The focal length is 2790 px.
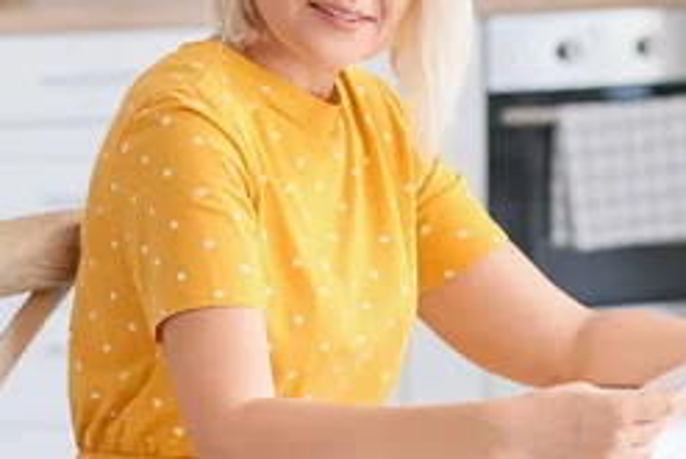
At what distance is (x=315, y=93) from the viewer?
238 cm

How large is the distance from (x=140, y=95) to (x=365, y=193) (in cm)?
24

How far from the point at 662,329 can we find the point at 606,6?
7.80 ft

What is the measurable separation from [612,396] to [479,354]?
1.65 feet

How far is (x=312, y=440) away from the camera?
2.02 metres

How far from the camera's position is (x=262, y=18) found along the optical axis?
2.37 meters

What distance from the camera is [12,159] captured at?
4.53 metres

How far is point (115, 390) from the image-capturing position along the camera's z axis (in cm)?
226

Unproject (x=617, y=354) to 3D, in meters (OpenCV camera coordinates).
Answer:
(0.24, 0.11, 2.43)

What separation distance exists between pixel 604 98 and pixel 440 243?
2.34 metres

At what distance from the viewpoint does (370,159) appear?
7.85 ft

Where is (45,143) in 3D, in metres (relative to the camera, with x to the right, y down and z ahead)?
(-0.48, -0.14, 4.54)

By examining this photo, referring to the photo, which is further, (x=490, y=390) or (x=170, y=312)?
(x=490, y=390)

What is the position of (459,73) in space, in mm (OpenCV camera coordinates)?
(100, -133, 2392)

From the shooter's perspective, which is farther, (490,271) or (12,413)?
(12,413)

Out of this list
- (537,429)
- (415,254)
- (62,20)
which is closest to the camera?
(537,429)

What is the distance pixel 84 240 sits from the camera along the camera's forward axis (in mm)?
2289

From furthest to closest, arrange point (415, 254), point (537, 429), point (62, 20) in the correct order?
point (62, 20)
point (415, 254)
point (537, 429)

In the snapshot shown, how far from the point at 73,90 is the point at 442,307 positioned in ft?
7.01

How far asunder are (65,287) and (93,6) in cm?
217

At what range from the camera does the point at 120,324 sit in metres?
2.26

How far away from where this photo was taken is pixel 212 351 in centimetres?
207

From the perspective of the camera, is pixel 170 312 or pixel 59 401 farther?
pixel 59 401
